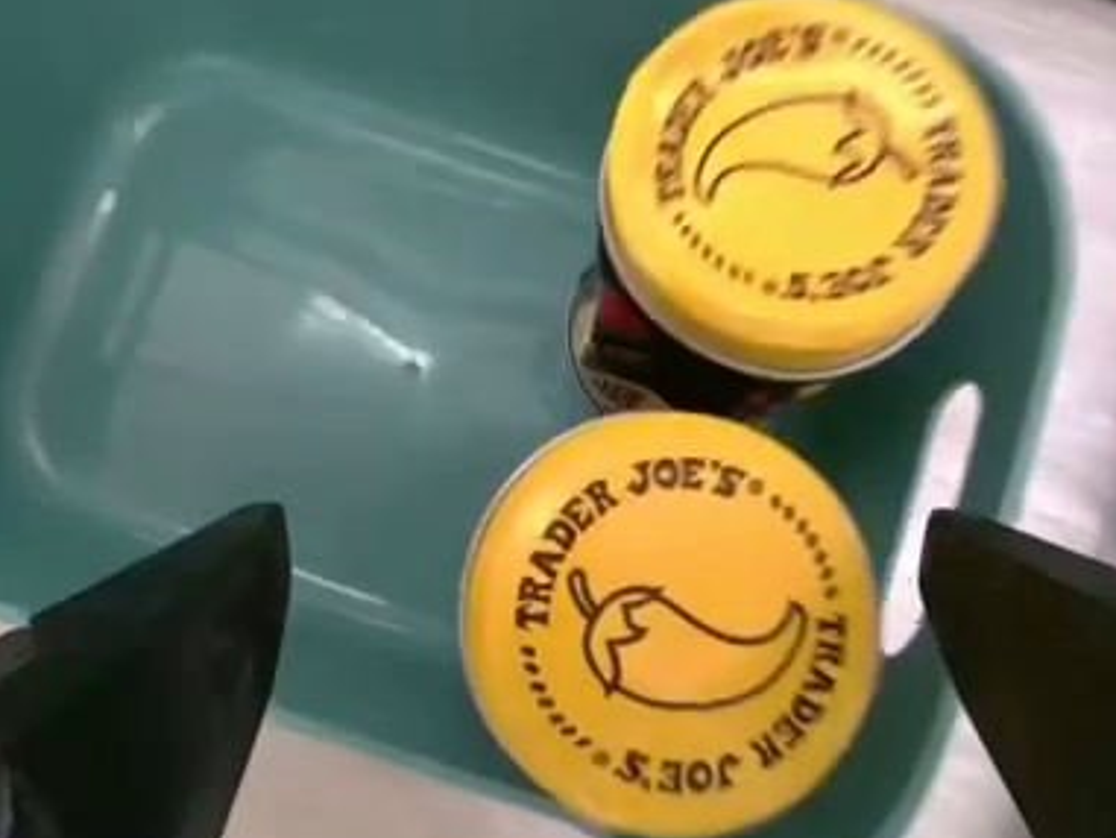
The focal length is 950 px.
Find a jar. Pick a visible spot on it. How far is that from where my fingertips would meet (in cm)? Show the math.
Where the fingertips would meet: pixel (612, 542), depth ≈ 10.9 cm
Jar: pixel (798, 168), depth ≈ 11.9 cm
Ahead = object depth − fingertip depth = 11.9 − 10.9 = 1.0 cm
Right of the fingertips ≈ 2.4 cm
Down from the fingertips ≈ -4.5 cm
Total distance = √(ahead² + right² + down²) = √(1.0² + 2.4² + (-4.5)²) = 5.2 cm
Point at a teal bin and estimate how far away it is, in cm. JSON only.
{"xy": [200, 86], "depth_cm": 23.0}
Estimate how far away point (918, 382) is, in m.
0.17
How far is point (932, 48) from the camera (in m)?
0.12
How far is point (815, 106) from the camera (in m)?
0.12
